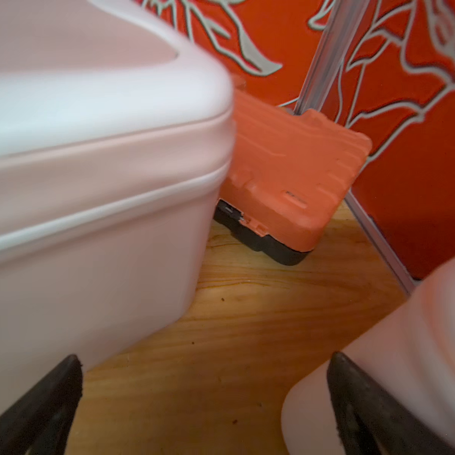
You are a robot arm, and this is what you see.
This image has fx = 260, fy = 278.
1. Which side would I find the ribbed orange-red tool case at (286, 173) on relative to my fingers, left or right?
Pretty sure it's right.
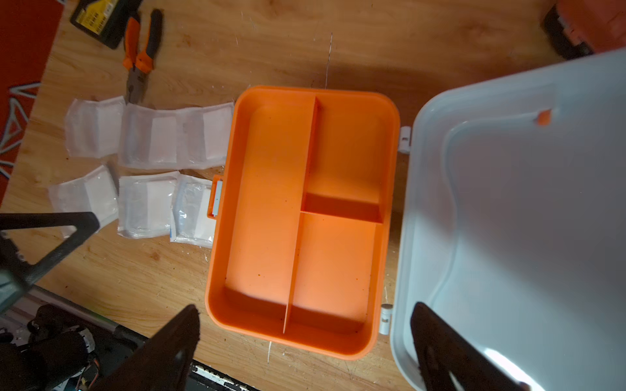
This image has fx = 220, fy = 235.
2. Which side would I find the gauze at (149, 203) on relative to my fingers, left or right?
Pretty sure it's left.
